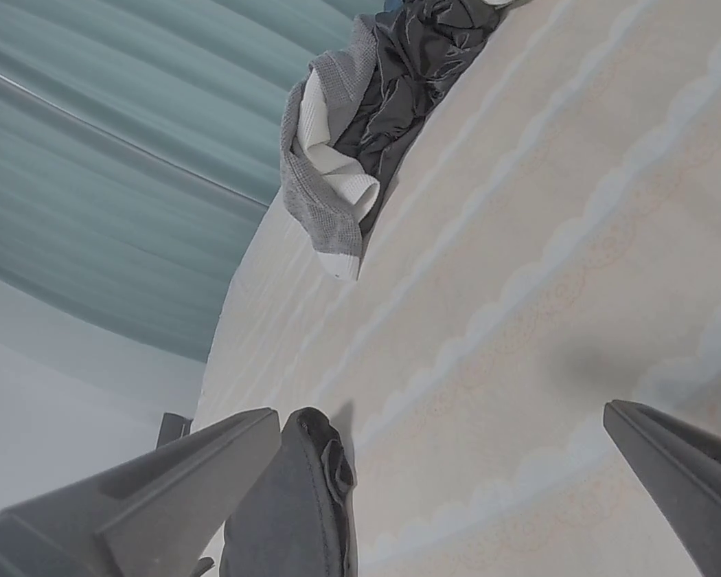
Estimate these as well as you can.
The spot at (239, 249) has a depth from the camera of 204.7 cm.
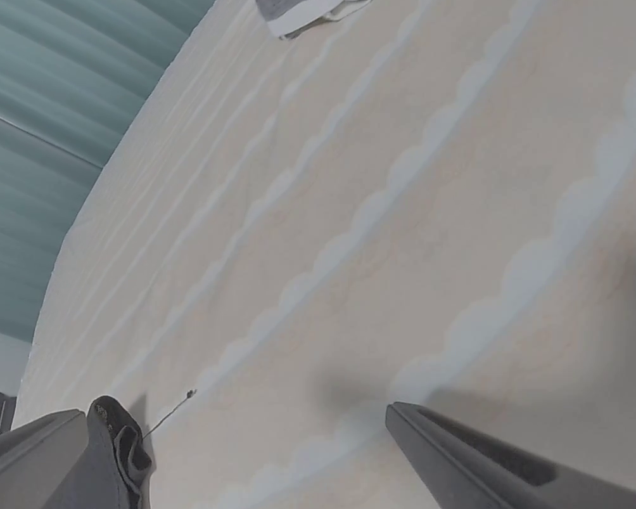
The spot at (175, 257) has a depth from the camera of 29.2 cm.
